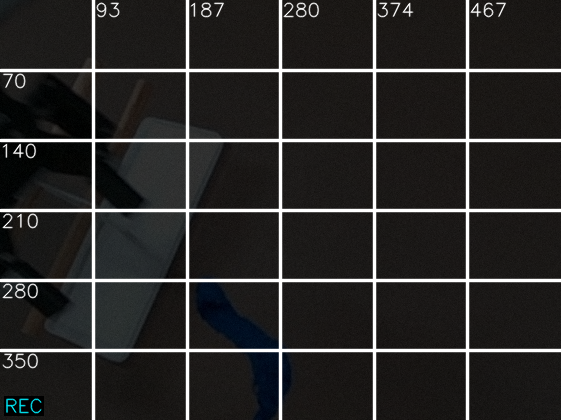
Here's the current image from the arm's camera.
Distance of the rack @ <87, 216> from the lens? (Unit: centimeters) 71.2
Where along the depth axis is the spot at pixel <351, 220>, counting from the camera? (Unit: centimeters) 66.6
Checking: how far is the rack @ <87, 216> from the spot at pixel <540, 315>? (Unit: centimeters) 41.5
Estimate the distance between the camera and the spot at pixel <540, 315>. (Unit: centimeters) 56.5
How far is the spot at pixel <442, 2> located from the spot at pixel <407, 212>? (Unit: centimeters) 21.9
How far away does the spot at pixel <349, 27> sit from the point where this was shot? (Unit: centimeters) 74.9
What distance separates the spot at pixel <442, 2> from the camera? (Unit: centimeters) 71.3
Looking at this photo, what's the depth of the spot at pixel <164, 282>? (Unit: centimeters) 72.4
